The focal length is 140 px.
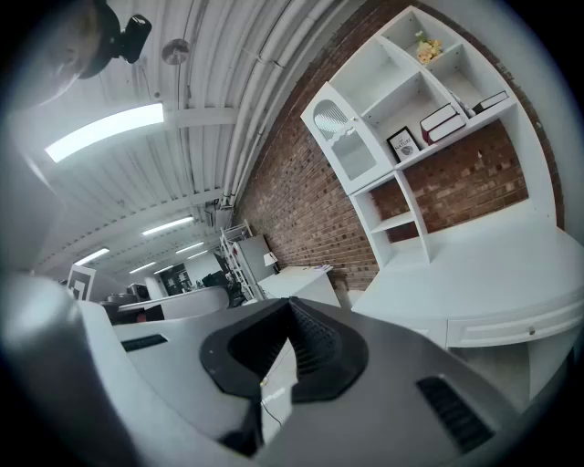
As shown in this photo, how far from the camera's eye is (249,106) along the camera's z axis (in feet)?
3.565

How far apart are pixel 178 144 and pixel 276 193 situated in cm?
160.7

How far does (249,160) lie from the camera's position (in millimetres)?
1928

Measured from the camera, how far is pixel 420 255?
2.017ft

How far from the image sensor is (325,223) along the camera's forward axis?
140.9 cm

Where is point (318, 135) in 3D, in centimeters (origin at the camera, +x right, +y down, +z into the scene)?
(16.6, -61.2, 76.6)

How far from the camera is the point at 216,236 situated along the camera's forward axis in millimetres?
4832

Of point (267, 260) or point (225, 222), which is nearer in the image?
point (267, 260)

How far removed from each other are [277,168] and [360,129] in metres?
1.313

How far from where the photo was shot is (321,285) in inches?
48.88

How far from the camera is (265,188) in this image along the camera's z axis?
214.0 cm

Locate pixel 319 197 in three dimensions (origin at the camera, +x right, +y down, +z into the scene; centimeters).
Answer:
(28.2, -34.6, 135.3)

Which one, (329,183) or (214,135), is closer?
(329,183)

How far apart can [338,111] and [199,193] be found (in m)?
3.171

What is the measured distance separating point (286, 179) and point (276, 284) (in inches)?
51.09

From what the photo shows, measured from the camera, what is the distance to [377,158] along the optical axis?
565 mm

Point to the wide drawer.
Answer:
[511,326]

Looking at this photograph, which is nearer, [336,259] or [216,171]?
[336,259]
